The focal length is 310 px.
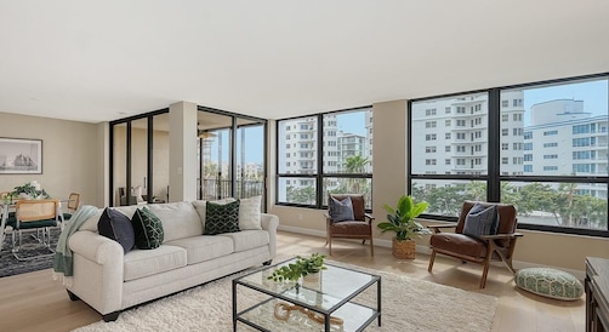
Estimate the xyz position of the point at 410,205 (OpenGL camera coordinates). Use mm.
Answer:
(1493, -563, -4640)

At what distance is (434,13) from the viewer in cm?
239

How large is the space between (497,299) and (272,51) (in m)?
3.24

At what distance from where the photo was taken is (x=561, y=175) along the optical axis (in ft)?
13.7

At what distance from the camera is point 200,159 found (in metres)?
5.75

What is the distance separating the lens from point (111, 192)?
6.93 m

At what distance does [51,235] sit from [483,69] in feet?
23.6

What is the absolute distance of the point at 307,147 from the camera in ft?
21.4

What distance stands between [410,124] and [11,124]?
7532 millimetres

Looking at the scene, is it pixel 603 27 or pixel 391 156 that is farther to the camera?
pixel 391 156

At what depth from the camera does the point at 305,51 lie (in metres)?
3.05

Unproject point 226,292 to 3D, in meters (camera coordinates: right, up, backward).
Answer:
(-0.78, -1.24, -3.03)

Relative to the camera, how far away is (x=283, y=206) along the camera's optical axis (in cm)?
671

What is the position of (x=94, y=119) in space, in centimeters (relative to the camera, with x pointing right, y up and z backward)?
(-465, 103, -655)

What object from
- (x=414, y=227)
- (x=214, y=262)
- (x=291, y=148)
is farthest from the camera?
(x=291, y=148)

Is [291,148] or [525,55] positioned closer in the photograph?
[525,55]

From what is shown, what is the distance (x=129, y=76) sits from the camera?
368 cm

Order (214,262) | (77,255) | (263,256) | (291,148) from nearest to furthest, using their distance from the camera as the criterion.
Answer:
(77,255) < (214,262) < (263,256) < (291,148)

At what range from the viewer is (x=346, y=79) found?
13.1 ft

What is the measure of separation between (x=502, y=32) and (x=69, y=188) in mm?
8138

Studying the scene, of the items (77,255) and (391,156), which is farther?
(391,156)

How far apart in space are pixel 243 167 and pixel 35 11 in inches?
177

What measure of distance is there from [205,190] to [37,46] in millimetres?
3479
